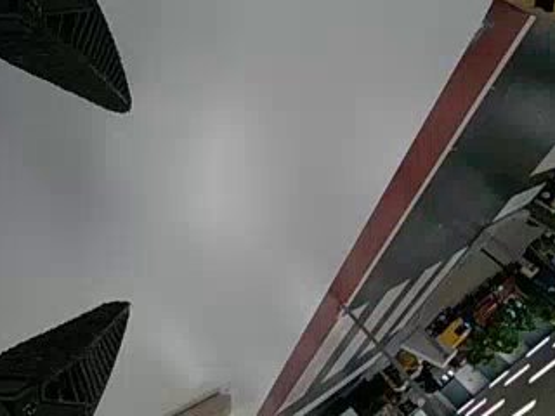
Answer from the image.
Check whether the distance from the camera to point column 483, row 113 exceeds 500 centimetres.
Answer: No.
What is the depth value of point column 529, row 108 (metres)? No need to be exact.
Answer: 3.47 metres.
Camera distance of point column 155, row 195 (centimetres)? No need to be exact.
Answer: 30 centimetres.
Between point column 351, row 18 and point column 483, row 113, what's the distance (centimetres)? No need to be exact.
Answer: 304 centimetres.
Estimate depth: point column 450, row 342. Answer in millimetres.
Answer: 7814 millimetres.
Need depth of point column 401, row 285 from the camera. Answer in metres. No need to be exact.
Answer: 4.77 metres.
